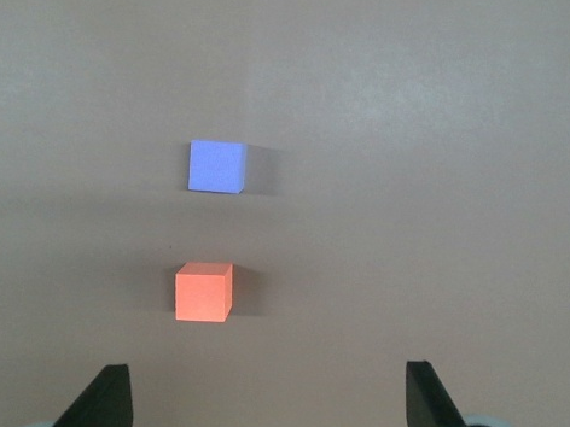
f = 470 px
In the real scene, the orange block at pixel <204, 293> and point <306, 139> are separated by 23.6 cm, point to point.
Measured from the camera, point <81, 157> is 62.9 cm away.
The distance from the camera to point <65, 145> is 62.8 cm.
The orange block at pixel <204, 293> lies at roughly 58.9 cm from the camera.
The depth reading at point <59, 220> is 64.5 cm.
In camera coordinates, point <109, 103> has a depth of 61.5 cm.
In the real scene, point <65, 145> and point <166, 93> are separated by 15.3 cm, point to point.
